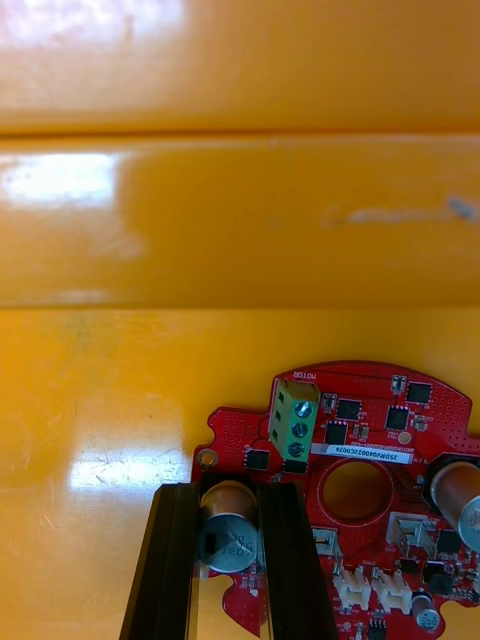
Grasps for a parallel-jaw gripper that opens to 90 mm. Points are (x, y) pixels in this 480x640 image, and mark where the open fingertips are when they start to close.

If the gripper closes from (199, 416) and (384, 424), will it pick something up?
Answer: Yes

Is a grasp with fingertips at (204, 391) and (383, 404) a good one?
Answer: Yes

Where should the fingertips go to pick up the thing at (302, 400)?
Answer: [[232, 397], [349, 422]]

